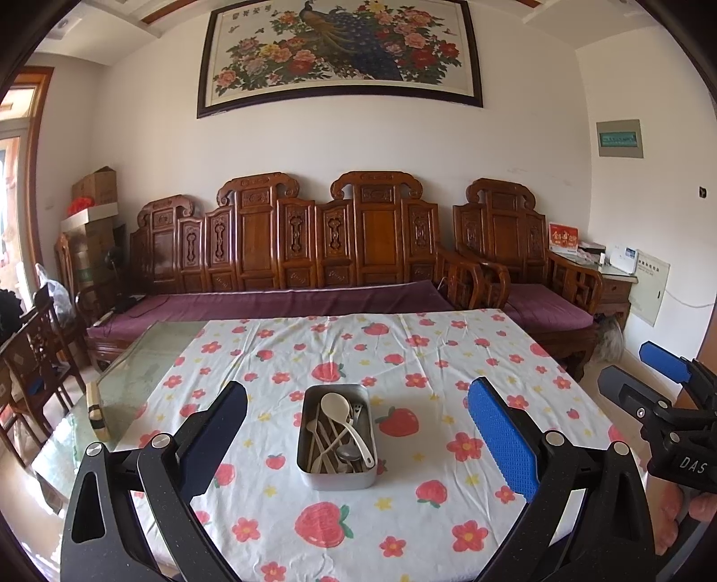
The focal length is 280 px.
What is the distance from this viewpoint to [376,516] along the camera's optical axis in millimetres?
316

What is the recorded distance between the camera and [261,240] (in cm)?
150.4

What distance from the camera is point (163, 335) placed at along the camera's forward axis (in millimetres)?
806

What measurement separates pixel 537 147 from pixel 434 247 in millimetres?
1093

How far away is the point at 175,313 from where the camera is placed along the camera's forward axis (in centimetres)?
124.1

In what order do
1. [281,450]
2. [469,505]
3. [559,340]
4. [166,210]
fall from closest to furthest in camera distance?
[469,505] < [281,450] < [559,340] < [166,210]

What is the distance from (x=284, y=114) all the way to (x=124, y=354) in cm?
148.9

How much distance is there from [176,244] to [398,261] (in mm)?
1417

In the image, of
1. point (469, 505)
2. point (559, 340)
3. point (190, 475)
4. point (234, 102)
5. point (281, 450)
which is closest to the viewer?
point (190, 475)

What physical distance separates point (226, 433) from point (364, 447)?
1.240 feet

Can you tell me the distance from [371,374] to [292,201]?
1.190 m

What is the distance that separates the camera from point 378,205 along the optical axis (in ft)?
4.876

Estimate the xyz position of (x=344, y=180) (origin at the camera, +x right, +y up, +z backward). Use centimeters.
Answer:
(-7.7, 70.0, -144.3)

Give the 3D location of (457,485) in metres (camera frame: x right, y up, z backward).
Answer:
(0.161, -0.291, -0.354)

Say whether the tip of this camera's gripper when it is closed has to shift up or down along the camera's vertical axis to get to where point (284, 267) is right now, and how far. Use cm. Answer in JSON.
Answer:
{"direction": "up", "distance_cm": 24.8}

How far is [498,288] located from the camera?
1114 millimetres

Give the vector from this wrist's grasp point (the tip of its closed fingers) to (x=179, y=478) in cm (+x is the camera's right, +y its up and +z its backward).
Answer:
(-5.2, -1.6, 7.5)

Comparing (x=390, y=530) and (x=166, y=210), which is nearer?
(x=390, y=530)

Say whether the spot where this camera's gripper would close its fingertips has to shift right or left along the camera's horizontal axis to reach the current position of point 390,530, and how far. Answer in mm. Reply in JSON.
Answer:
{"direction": "right", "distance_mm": 46}

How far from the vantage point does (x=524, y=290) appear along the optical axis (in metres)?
1.384

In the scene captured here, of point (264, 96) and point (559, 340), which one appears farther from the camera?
point (264, 96)

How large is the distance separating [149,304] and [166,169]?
0.916 meters

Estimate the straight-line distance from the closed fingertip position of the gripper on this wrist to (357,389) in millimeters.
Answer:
421

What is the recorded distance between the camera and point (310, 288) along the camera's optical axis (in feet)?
5.054

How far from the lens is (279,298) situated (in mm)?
1393

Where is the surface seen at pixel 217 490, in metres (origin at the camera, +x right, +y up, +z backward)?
(-0.233, -0.307, -0.335)

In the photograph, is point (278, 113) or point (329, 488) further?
point (278, 113)
